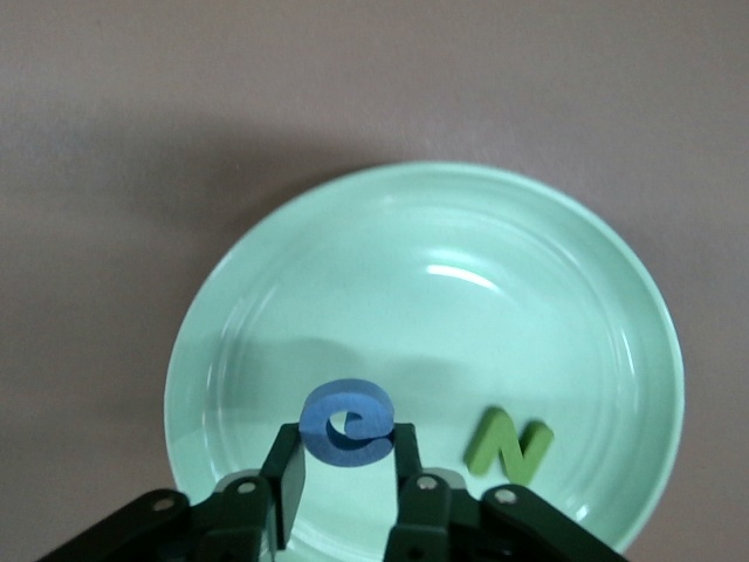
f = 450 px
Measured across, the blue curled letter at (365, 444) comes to 2.9 cm.
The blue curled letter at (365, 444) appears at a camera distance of 14.3 cm.
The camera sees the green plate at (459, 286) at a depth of 18.0 cm.
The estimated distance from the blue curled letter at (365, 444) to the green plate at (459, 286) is 7.2 cm.
